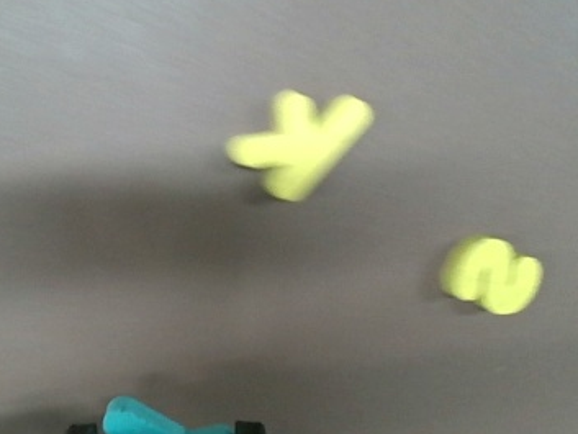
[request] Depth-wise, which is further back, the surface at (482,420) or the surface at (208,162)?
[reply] The surface at (482,420)
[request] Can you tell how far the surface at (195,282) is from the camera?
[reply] Around 6.8 inches
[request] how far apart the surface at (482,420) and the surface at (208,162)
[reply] Around 4.6 inches
